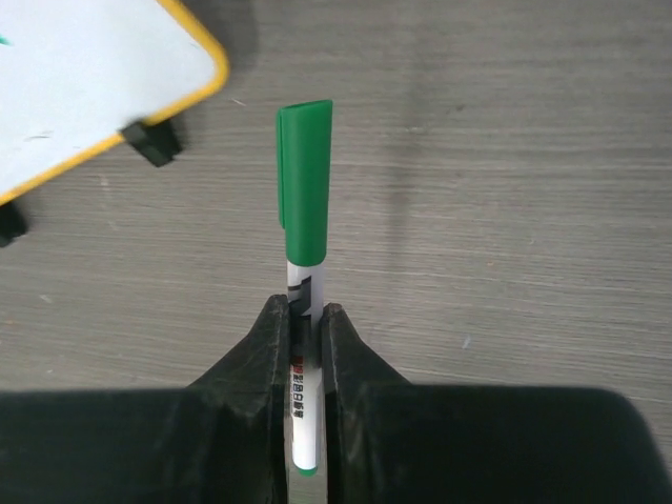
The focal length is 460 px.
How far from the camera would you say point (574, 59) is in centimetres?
21.8

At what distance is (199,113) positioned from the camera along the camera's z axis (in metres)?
0.26

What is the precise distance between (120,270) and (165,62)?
0.539 feet

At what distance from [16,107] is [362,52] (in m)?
0.17

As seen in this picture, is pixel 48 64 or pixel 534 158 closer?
pixel 48 64

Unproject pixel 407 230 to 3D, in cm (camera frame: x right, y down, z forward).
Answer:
(4.1, -1.2, 26.3)

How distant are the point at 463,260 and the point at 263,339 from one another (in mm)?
180

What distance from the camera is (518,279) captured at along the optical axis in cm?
26.2

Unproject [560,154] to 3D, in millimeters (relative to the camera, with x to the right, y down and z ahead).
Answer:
(113, -50, 234)

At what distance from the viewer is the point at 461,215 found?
255 mm

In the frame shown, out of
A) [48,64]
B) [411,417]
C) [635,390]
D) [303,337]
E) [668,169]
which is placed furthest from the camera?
[635,390]

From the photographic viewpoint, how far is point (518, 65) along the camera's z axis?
22.3 centimetres

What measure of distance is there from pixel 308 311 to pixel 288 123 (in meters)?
0.05

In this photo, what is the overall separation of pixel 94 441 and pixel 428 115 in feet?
0.77

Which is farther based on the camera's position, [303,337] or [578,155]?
[578,155]

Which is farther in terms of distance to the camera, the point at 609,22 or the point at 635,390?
the point at 635,390

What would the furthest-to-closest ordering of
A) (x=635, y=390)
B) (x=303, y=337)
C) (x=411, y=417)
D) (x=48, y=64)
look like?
(x=635, y=390) → (x=48, y=64) → (x=303, y=337) → (x=411, y=417)

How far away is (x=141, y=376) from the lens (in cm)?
34.4

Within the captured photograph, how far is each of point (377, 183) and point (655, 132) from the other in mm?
136

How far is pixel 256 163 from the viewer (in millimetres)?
265

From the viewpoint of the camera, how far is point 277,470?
0.09 metres

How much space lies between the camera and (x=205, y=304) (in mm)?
308

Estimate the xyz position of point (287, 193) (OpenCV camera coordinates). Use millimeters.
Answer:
(-11, -14, 107)
